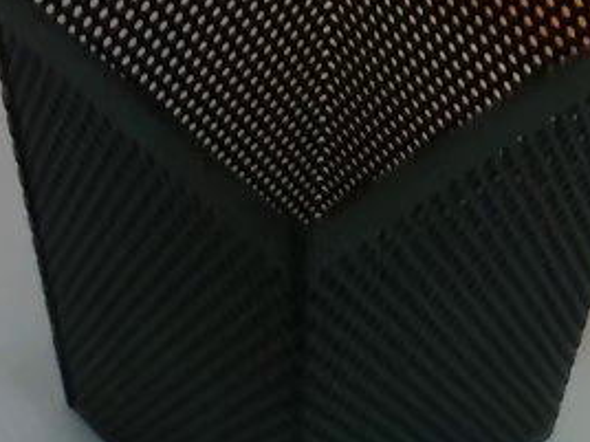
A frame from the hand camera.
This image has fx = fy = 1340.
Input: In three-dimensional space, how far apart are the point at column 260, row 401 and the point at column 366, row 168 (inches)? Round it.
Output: They're about 3 inches apart.
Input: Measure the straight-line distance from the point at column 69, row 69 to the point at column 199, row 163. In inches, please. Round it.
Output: Just about 1 inch.
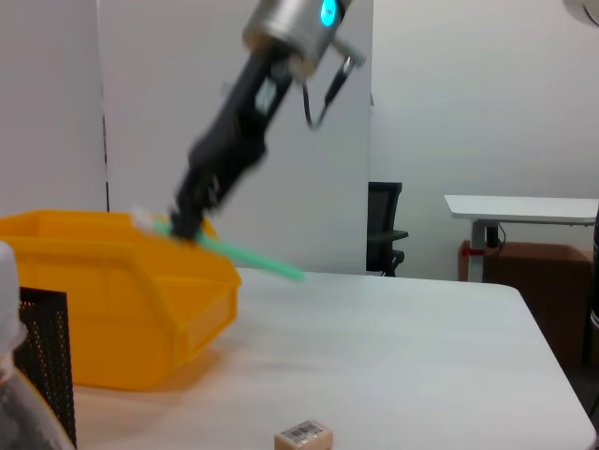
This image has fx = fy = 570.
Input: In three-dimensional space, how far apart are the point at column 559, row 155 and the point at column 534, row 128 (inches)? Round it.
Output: They're about 6 inches apart.
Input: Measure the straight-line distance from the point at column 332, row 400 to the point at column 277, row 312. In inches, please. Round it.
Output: Just about 9 inches.
